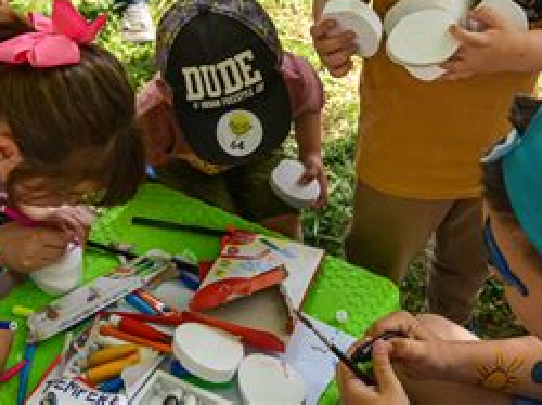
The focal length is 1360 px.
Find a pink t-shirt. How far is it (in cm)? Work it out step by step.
Location: (172, 133)
Opposite edges: (144, 131), (319, 81)
Span in pixels = sqrt((319 - 144)^2 + (131 - 81)^2) = 182 px
Actual span: about 24.7 cm
Distance = focal length * actual span / span in pixels = 1360 * 24.7 / 182 = 184.6 cm
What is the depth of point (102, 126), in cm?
161.6
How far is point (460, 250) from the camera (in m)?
1.941
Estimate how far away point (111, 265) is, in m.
1.671
